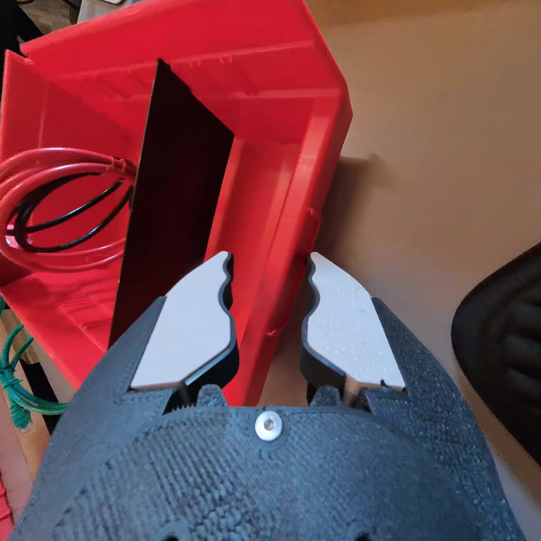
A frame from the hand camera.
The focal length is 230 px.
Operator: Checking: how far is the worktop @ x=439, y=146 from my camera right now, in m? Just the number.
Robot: 0.137
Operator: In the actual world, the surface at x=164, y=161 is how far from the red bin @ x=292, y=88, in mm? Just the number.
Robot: 85
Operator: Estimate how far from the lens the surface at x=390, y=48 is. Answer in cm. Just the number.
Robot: 14.9
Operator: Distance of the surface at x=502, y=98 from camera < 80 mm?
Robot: No.
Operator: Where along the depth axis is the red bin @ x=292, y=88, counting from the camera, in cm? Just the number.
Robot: 11.4
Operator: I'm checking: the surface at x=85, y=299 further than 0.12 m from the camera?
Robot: Yes.
